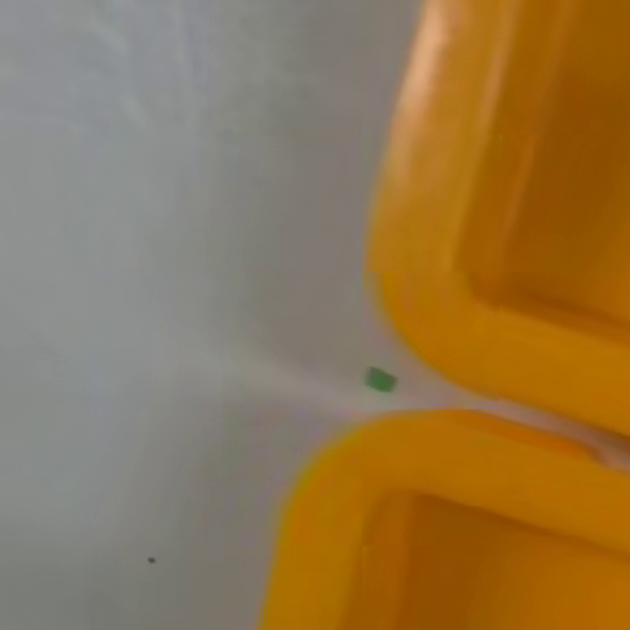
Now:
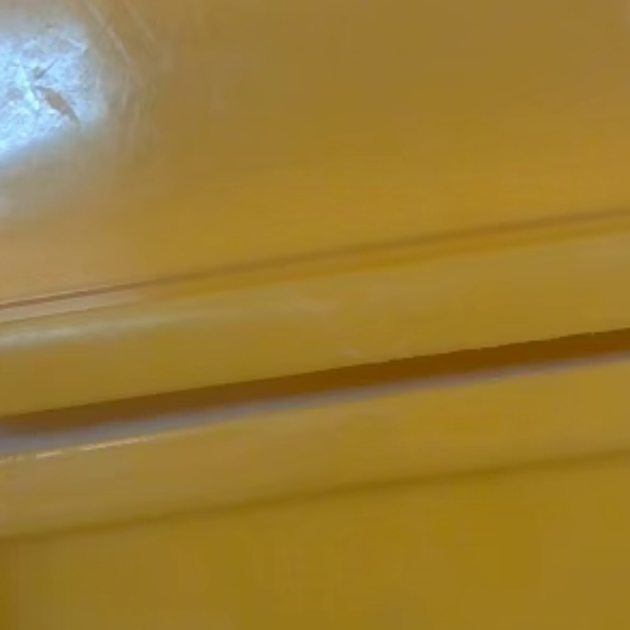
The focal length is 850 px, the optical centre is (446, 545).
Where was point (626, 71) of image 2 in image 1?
out of view
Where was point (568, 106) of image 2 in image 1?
out of view
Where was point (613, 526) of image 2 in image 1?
out of view
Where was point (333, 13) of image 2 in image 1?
out of view
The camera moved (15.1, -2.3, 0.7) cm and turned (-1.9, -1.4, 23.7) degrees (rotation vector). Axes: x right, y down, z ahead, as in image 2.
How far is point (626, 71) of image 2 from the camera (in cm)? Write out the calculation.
In image 1: out of view, so can't triangulate
Depth by eye ≈ 18.0 cm
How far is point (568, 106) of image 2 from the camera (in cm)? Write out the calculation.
In image 1: out of view, so can't triangulate
Depth by eye ≈ 18.2 cm
